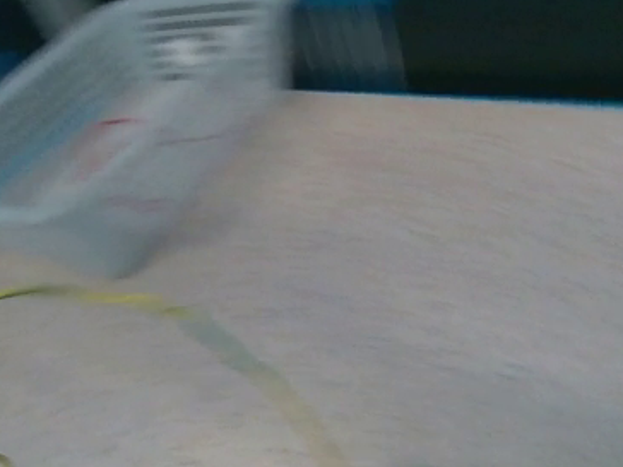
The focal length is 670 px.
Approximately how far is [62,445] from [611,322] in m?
0.348

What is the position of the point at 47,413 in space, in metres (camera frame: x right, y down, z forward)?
(-0.186, 0.126, 0.453)

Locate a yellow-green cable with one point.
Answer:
(298, 416)

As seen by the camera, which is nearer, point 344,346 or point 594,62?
point 344,346

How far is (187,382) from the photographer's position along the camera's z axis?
0.437 metres

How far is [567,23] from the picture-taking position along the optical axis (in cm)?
53.2

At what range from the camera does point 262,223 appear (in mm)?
547

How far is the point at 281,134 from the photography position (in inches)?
25.44

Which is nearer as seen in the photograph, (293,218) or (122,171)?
(122,171)

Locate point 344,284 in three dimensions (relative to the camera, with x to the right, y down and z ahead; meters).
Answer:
(0.023, 0.036, 0.465)

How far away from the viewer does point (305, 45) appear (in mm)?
689

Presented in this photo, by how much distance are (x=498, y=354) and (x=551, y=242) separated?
0.097m

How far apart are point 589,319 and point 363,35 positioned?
363mm

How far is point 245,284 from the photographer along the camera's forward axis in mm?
495

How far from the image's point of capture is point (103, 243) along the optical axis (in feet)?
1.653

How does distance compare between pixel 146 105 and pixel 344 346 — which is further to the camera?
pixel 146 105

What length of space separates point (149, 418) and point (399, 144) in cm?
30.4

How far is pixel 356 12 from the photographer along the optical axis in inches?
24.79
